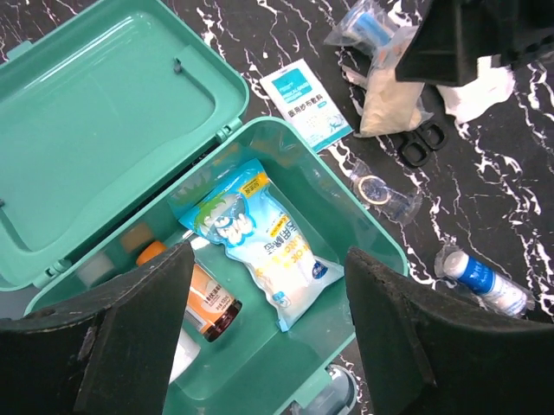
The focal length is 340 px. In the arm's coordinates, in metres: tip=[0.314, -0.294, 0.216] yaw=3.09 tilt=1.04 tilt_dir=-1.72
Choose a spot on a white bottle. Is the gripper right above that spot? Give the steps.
White bottle: pixel (491, 285)
Spot straight below the gripper: (241, 258)
Gap right in the picture: about 0.251 m
Gap up in the picture: about -0.026 m
Picture right, in the arm's axes = (cos(yaw), sin(yaw)) = (cos(3.09), sin(3.09)) = (-0.999, 0.052)
Picture up, in the arm's axes = (-sin(yaw), cos(yaw)) = (-0.052, -0.999)
Move = gap right * picture right + gap up * picture up = 0.251 * (-0.999, 0.052) + (-0.026) * (-0.052, -0.999) = (-0.249, 0.039) m
Target = tip + move = (0.314, -0.294) + (-0.249, 0.039) = (0.065, -0.255) m
Length of the move = sqrt((-0.249)^2 + 0.039^2) = 0.252 m
Lined up (within 0.02 m)? 0.252 >= 0.02, so no
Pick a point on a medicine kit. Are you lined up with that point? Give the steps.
Medicine kit: pixel (122, 110)
Spot straight below the gripper: (241, 258)
Gap right in the picture: about -0.100 m
Gap up in the picture: about 0.115 m
Picture right, in the arm's axes = (cos(yaw), sin(yaw)) = (cos(3.09), sin(3.09)) = (-0.999, 0.052)
Picture up, in the arm's axes = (-sin(yaw), cos(yaw)) = (-0.052, -0.999)
Move = gap right * picture right + gap up * picture up = -0.100 * (-0.999, 0.052) + 0.115 * (-0.052, -0.999) = (0.094, -0.120) m
Target = tip + move = (0.314, -0.294) + (0.094, -0.120) = (0.408, -0.414) m
Length of the move = sqrt(0.094^2 + (-0.120)^2) = 0.152 m
Lined up (within 0.02 m)? 0.152 >= 0.02, so no
